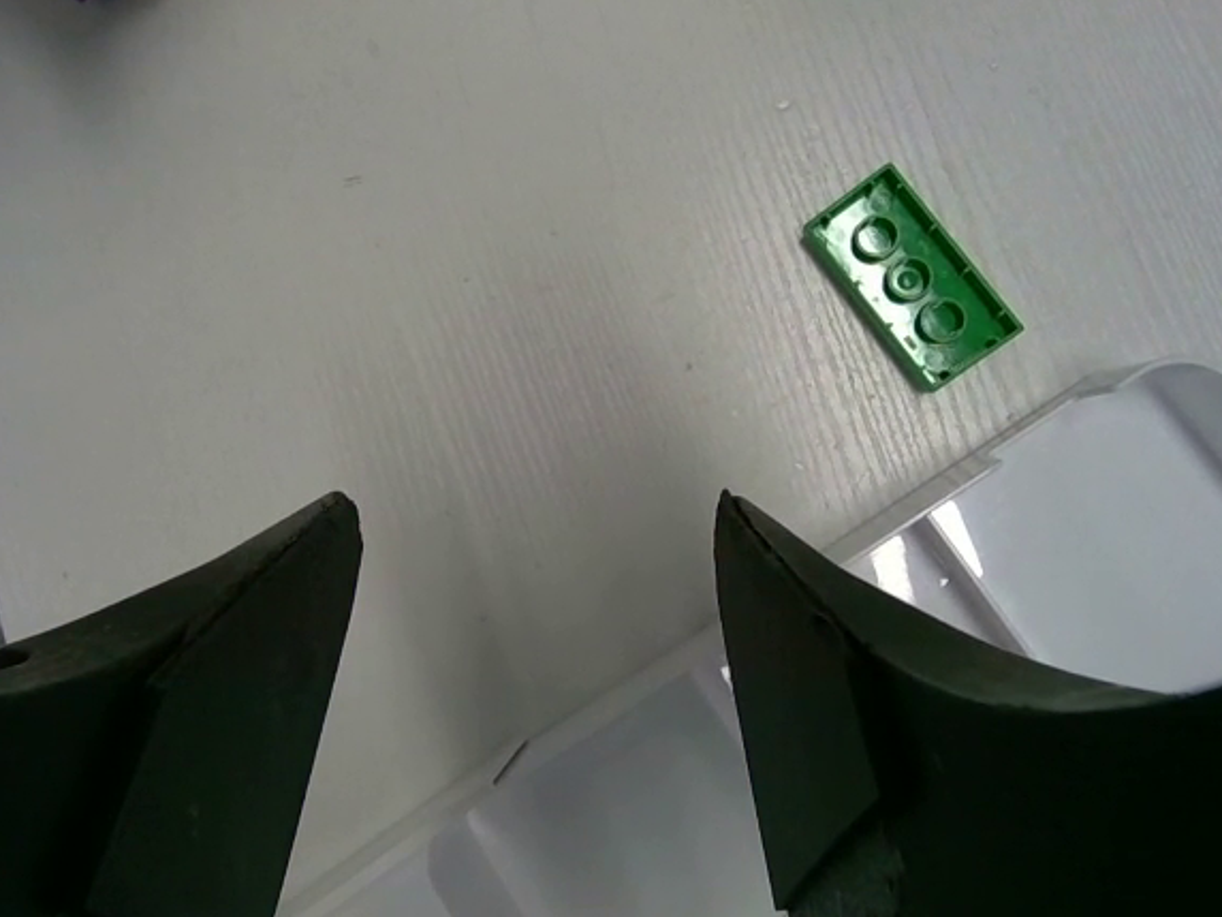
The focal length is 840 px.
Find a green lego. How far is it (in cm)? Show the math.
Position in the image: (934, 311)
Endpoints: (845, 197), (974, 362)
Size in pixels = √((974 - 845)² + (362 - 197)²) = 209 px
Actual size ≈ 6.3 cm
Depth = focal length · actual size / size in pixels = 840 · 6.3 / 209 = 25.3 cm
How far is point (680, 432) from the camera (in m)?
0.275
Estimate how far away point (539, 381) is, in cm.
28.6
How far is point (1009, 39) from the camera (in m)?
0.255
